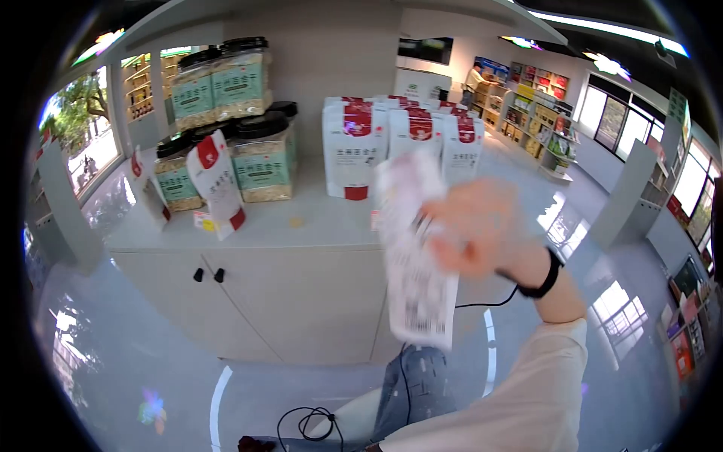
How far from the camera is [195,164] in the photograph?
268 millimetres

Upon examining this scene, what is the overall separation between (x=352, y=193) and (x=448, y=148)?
0.24 meters

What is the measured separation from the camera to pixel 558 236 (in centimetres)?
485.6

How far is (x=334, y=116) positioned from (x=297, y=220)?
0.723 ft

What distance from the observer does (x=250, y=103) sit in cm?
37.7

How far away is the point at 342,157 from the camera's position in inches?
17.78

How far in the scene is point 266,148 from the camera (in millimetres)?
400

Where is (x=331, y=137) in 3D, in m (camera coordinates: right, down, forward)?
(-0.094, -0.187, 0.428)

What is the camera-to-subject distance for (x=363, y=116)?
0.42m

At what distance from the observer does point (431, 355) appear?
0.66m

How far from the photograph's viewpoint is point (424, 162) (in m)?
0.49

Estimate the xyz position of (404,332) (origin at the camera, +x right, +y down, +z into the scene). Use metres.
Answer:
(0.030, 0.115, 0.245)

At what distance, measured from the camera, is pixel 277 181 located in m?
0.45

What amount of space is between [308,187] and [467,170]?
15.50 inches

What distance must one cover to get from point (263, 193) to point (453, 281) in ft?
1.41

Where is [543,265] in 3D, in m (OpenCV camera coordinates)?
(0.175, 0.037, 0.198)
